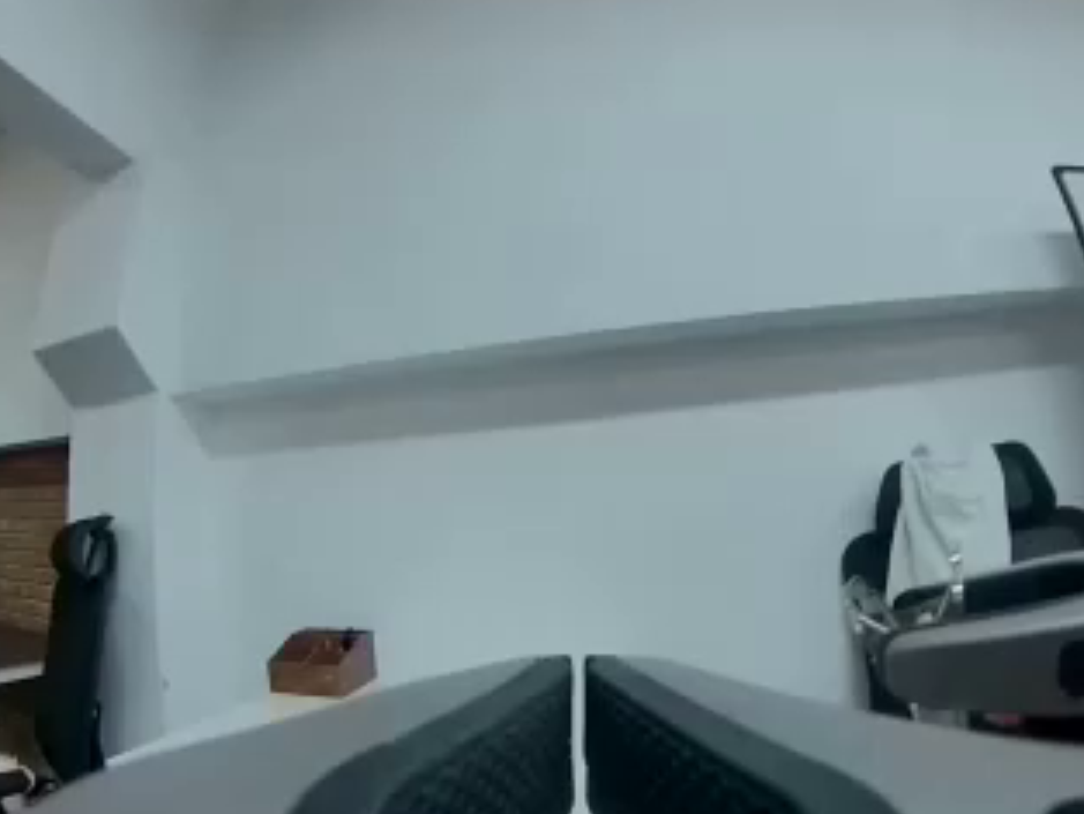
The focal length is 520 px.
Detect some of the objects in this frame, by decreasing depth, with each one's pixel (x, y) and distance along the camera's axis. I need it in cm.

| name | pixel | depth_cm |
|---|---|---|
| brown wooden box | [313, 659] | 102.4 |
| white cloth | [950, 524] | 84.9 |

